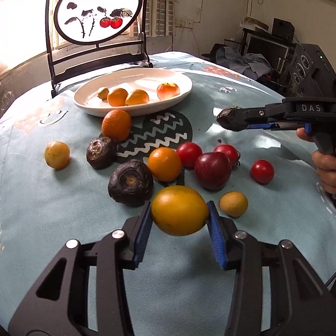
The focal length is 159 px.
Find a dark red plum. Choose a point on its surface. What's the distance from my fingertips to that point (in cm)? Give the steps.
Where the fingertips would meet: at (178, 205), depth ≈ 13.1 cm
Dark red plum: at (212, 170), depth ≈ 15.2 cm
Ahead = object depth - fingertip depth = 15.2 - 13.1 = 2.1 cm
Right of the fingertips ≈ 3.2 cm
Down from the fingertips ≈ -2.8 cm
Straight-line distance = √(ahead² + right² + down²) = √(2.1² + 3.2² + (-2.8)²) = 4.7 cm
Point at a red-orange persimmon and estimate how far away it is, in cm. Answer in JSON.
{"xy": [167, 90], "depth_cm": 26.5}
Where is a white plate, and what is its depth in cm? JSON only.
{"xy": [179, 96], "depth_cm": 24.7}
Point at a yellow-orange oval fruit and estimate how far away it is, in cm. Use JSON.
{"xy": [179, 209], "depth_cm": 9.8}
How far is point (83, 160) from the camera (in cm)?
18.7
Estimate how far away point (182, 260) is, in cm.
11.9
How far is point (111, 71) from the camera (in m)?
0.472
